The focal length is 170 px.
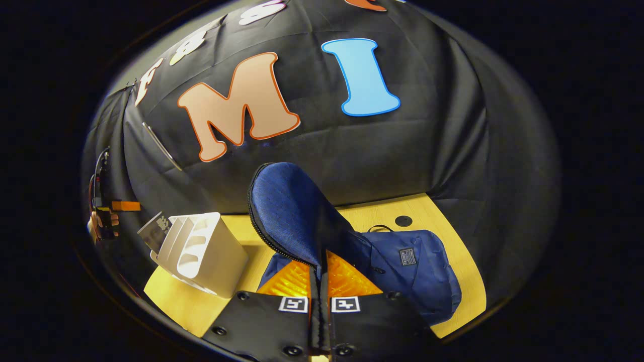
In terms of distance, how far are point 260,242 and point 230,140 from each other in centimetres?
38.9

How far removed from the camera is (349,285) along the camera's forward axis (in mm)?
85

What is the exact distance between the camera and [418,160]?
0.444 m

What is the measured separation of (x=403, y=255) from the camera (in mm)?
282

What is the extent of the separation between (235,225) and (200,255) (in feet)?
1.174

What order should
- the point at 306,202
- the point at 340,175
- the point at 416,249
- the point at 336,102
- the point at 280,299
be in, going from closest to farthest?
the point at 280,299 < the point at 306,202 < the point at 416,249 < the point at 336,102 < the point at 340,175

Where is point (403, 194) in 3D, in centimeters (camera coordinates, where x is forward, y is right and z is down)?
(52.9, 29.4, 3.6)

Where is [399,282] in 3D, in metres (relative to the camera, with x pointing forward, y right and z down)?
(0.227, 0.147, 0.210)

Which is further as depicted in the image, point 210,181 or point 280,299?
point 210,181

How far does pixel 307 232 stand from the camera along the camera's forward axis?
0.119 metres

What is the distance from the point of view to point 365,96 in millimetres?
342

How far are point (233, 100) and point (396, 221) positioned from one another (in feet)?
2.071

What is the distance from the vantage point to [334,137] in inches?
16.18

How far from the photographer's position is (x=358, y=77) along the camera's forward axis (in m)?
0.313

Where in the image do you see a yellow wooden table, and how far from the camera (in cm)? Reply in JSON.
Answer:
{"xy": [436, 220], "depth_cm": 39.9}

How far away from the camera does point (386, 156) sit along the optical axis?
440 millimetres

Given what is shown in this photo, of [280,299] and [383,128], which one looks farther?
[383,128]

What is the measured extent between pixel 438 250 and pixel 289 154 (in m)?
0.473

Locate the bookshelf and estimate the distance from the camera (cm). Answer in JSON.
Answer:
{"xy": [206, 254], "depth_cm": 25.8}
